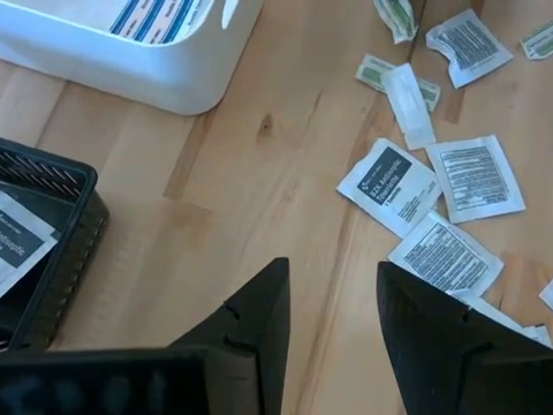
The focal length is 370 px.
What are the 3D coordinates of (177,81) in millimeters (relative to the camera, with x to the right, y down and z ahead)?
(-55, -71, 214)

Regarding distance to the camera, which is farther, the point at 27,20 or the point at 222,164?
the point at 222,164

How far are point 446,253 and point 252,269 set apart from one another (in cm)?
12.2

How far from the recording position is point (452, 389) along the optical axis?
62 mm

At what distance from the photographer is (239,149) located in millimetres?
253

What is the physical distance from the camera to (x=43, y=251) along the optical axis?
9.01 inches

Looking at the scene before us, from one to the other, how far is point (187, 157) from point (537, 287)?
0.240 metres

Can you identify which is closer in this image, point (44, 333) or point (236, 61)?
point (44, 333)

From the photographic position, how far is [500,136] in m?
0.249

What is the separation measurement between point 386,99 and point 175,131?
0.148 meters

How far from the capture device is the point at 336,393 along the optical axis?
0.692 ft

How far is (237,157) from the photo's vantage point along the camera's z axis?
9.89 inches

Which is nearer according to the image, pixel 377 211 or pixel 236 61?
pixel 377 211

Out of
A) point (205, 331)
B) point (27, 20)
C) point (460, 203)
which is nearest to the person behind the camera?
point (205, 331)

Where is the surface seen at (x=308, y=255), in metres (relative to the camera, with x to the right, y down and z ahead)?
(0.020, 0.030, 0.233)

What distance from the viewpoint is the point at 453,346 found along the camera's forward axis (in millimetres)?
61

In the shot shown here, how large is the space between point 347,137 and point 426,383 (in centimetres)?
20.0

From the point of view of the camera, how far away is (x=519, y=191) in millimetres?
235

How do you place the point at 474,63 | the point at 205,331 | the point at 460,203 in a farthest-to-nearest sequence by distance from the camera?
1. the point at 474,63
2. the point at 460,203
3. the point at 205,331

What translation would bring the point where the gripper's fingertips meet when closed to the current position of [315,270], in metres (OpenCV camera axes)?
(0.006, 0.019, 0.122)

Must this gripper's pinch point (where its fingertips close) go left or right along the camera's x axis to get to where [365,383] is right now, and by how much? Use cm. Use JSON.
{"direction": "right", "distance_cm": 3.4}

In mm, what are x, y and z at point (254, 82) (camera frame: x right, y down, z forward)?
(-15, -88, 266)

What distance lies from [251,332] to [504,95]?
27.6 centimetres

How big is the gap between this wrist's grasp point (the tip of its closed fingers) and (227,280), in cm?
13.3

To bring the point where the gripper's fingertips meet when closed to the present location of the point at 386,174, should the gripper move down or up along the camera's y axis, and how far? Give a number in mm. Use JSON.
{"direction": "up", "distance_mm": 42}

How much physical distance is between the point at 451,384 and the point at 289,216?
0.592ft

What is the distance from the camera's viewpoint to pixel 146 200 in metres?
0.246
